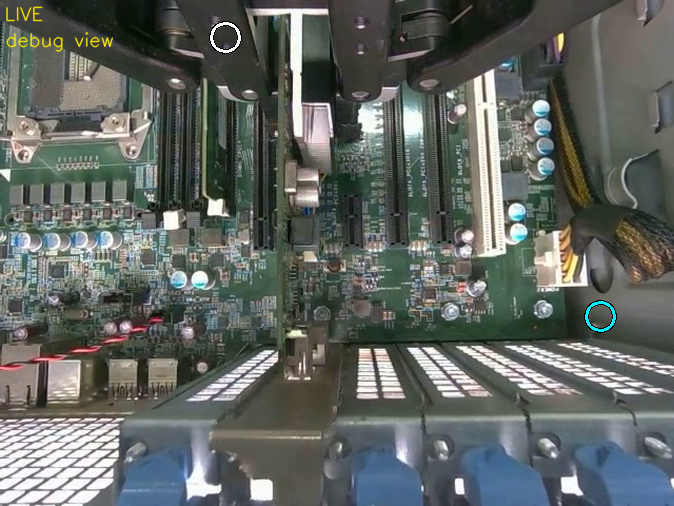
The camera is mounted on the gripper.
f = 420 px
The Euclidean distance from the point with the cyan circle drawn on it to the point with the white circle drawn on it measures 17.4 centimetres.
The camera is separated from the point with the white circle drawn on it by 8.1 centimetres.
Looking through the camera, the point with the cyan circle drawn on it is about 17.1 centimetres away.
